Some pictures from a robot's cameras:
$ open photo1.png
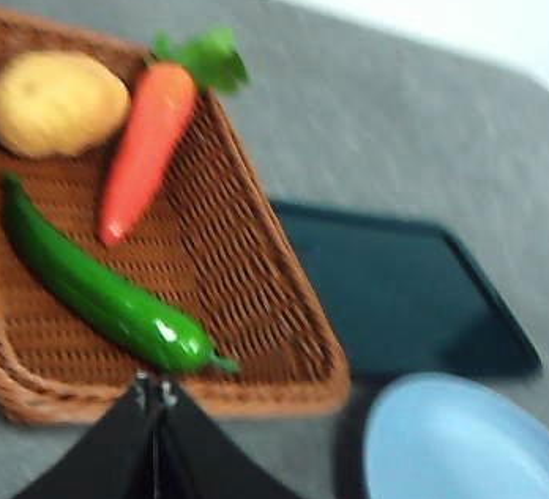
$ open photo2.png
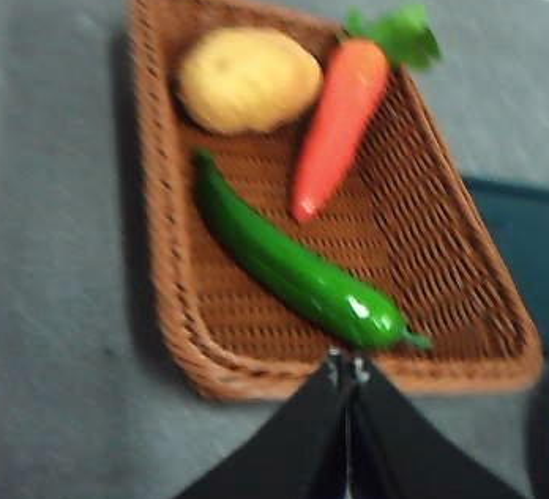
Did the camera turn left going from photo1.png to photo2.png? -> yes
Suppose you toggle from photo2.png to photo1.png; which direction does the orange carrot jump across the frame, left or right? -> left
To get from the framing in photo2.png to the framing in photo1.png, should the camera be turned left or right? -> right
